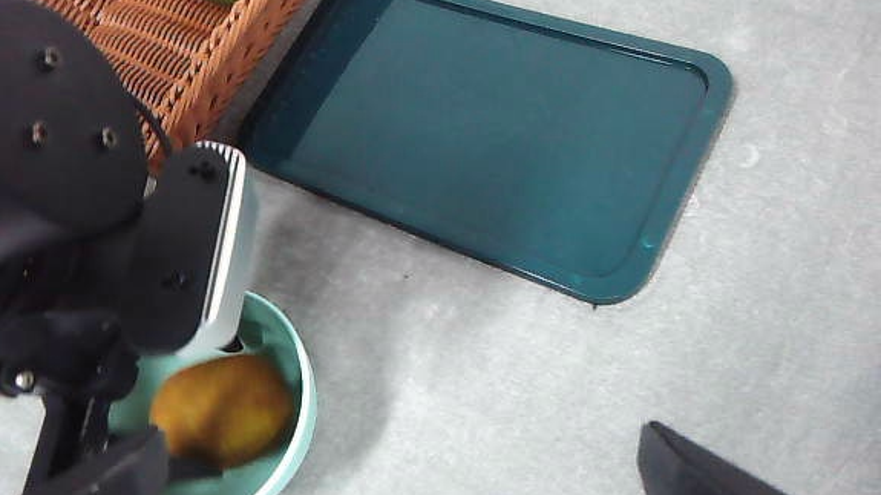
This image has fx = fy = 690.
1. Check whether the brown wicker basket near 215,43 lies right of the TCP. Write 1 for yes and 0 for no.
0
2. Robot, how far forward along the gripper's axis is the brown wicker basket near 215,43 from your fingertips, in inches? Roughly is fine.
13 inches.
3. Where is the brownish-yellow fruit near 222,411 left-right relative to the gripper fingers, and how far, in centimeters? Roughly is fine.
Left by 9 centimeters.
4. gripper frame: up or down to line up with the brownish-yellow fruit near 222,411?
Down.
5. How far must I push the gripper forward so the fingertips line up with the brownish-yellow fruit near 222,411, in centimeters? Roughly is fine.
18 centimeters.
